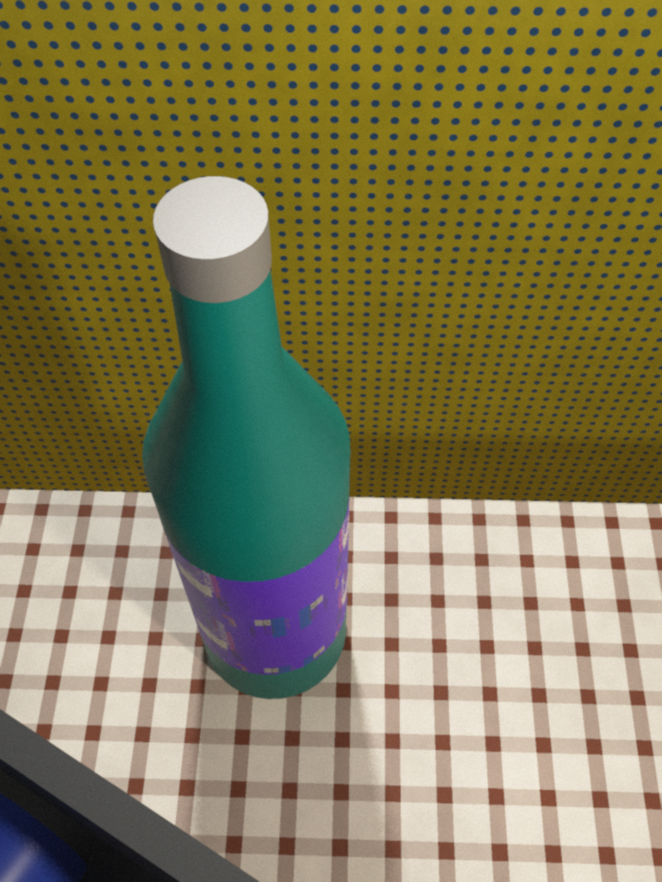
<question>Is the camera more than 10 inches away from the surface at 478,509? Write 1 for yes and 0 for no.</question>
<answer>1</answer>
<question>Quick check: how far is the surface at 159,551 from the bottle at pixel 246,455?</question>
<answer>9 inches</answer>
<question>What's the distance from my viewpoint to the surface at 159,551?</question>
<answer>21 inches</answer>
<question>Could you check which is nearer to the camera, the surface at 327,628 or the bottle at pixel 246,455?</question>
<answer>The bottle at pixel 246,455</answer>
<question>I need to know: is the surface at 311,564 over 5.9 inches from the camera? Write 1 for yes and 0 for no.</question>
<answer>1</answer>
